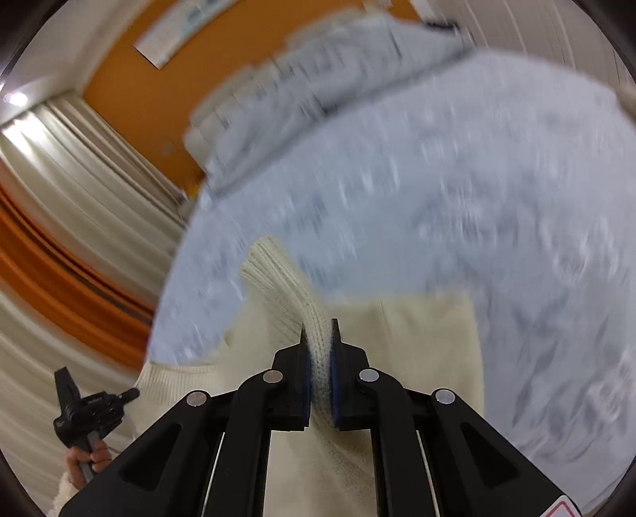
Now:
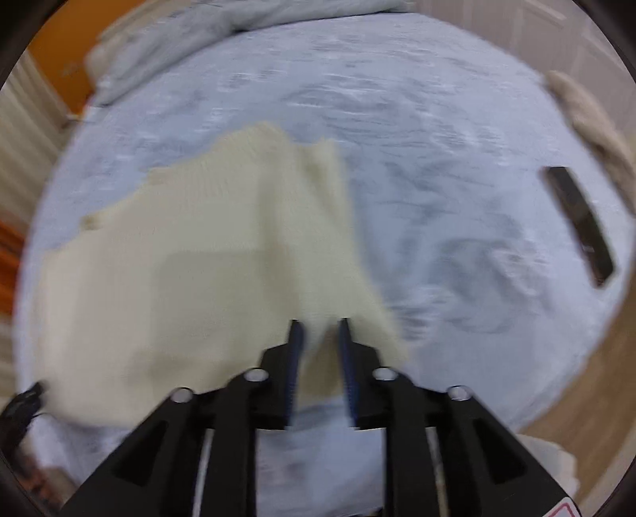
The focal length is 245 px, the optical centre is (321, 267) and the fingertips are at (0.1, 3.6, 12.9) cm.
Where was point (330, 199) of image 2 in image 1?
[470, 366]
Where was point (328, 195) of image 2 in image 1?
[468, 361]
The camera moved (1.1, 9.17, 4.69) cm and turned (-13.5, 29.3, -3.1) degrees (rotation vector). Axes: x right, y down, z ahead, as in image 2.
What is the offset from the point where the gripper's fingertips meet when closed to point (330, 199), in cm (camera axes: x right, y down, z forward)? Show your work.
In image 1: (470, 366)
Lens distortion: too large to triangulate
Estimated depth ≈ 18.6 cm
Right of the camera = (x - centre x) * depth / focal length = (330 - 321) * 18.6 / 245 = 0.7 cm
Down from the camera = (y - centre y) * depth / focal length = (199 - 267) * 18.6 / 245 = -5.2 cm
From the fingertips = (right, down, depth) - fingertips = (0.7, -5.2, 18.6) - (0.1, 3.6, 12.9) = (0.6, -8.8, 5.7) cm
Would the fingertips close on that exact spot? no
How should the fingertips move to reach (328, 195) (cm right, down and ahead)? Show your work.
In image 1: (468, 361)
Lens distortion: too large to triangulate
Estimated depth ≈ 18.8 cm
Right of the camera ≈ 0.5 cm
Down from the camera ≈ -5.8 cm
From the fingertips = (right, down, depth) - fingertips = (0.5, -5.8, 18.8) - (0.1, 3.6, 12.9) = (0.4, -9.4, 5.9) cm
Would the fingertips close on that exact spot? no
